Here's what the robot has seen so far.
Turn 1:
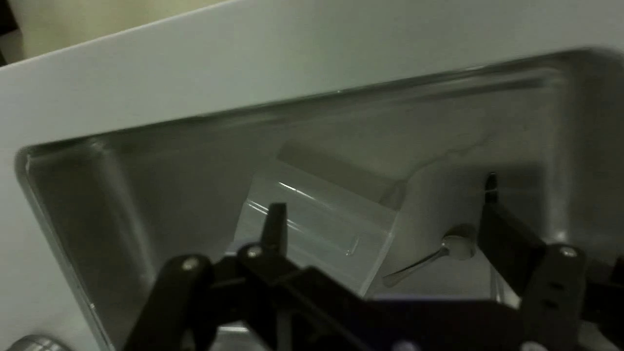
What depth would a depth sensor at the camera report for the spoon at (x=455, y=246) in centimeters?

About 49.6 cm.

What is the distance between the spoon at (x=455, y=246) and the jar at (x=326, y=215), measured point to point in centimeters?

About 19.0 cm.

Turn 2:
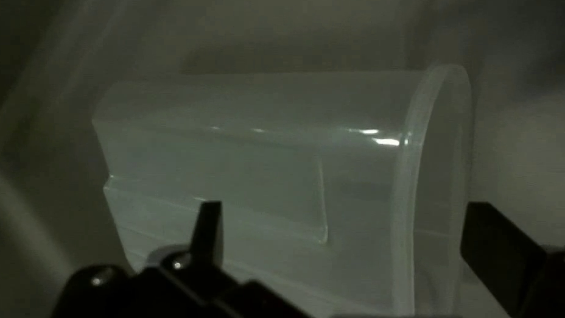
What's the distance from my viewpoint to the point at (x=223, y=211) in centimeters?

About 21.8 cm.

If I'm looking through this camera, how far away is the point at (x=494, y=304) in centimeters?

About 26.5 cm.

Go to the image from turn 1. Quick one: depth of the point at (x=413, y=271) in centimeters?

About 53.8 cm.

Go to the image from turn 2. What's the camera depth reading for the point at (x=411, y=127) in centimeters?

About 15.2 cm.

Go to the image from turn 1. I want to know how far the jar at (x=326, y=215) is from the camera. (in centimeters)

About 45.6 cm.

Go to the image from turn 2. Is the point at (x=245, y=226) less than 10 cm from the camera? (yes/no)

No.

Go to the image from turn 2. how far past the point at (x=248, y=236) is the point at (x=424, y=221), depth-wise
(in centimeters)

About 4.4 cm.

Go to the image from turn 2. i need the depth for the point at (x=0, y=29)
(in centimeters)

About 28.2 cm.

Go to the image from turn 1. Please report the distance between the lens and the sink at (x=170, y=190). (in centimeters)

About 60.7 cm.

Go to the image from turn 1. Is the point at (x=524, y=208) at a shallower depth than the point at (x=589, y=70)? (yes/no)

No.

